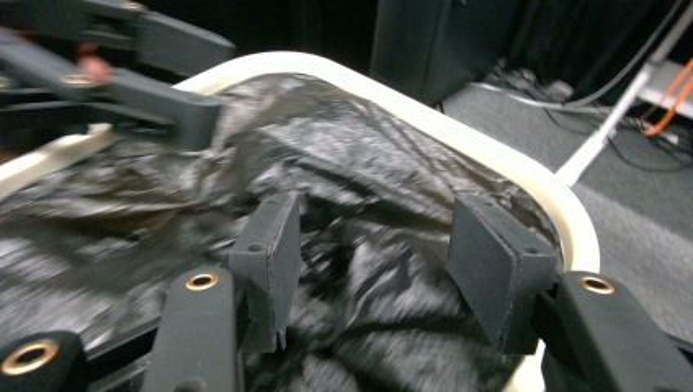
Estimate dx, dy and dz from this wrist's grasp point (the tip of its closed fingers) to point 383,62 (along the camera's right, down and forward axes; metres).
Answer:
(0.144, -0.548, 1.334)

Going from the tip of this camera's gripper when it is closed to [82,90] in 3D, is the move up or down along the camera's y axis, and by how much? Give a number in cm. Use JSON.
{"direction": "up", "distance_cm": 4.3}

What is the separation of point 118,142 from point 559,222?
17.2 centimetres

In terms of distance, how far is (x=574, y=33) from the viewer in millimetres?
1620

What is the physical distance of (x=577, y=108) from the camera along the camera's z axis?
163.7 centimetres

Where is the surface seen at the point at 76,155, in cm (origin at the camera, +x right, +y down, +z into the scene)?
(-11.0, -1.6, 14.3)

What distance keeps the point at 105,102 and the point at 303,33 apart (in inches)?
56.52

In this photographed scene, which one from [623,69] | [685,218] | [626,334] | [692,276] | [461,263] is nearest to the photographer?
[626,334]

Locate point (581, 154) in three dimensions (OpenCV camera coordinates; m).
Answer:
(0.957, -0.168, 1.436)

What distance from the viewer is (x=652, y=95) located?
4.280ft

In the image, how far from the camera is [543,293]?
7.0cm

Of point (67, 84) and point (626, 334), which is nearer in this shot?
point (626, 334)

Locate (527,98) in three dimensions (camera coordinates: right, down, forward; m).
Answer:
(0.895, -0.478, 1.744)

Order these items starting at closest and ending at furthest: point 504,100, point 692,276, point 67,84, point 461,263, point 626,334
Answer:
point 626,334, point 461,263, point 67,84, point 692,276, point 504,100

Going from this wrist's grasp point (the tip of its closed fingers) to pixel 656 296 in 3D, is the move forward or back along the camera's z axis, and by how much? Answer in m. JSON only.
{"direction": "forward", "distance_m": 0.956}

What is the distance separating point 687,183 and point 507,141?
67.6cm

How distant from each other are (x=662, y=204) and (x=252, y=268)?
1717mm

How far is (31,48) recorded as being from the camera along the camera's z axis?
0.408ft

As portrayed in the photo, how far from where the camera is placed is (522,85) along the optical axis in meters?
1.811

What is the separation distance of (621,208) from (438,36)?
0.927 m

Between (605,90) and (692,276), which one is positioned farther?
(605,90)

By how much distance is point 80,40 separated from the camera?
0.163 m

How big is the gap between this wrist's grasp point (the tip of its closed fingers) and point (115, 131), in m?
0.096

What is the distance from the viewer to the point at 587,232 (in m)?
0.098

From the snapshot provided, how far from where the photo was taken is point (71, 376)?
4.9 cm

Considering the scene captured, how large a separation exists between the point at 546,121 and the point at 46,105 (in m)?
1.853

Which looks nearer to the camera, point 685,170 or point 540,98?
point 685,170
